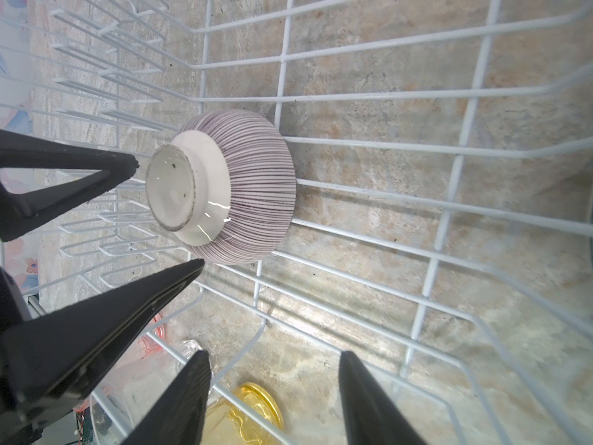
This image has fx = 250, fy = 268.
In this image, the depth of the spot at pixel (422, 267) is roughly 0.166 m.
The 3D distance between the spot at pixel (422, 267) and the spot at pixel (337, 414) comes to 0.130 m.
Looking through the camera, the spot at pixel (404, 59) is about 0.161 m away.
